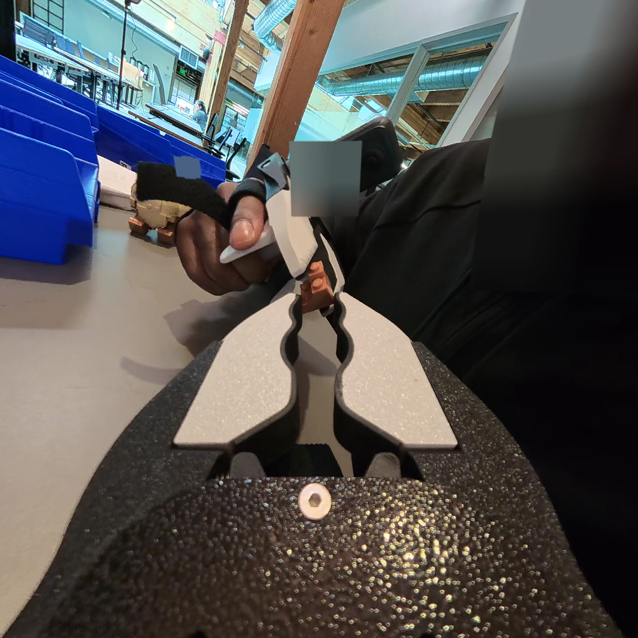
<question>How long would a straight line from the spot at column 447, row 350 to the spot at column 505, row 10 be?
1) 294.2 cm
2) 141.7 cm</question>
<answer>1) 294.2 cm</answer>
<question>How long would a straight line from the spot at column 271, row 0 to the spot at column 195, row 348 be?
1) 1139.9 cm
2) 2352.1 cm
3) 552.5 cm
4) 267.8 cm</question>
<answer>3) 552.5 cm</answer>
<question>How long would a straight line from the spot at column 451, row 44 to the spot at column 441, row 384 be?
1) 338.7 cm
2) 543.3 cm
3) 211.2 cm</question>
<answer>1) 338.7 cm</answer>
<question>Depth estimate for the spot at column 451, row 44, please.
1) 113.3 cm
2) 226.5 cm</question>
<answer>2) 226.5 cm</answer>
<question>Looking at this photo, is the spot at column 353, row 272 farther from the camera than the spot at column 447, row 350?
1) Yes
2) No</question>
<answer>1) Yes</answer>
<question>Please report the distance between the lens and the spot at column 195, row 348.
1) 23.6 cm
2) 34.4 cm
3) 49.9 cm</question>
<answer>1) 23.6 cm</answer>
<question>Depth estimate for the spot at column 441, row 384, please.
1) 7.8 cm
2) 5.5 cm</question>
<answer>1) 7.8 cm</answer>
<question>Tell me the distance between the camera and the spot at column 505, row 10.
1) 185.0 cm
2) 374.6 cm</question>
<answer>1) 185.0 cm</answer>
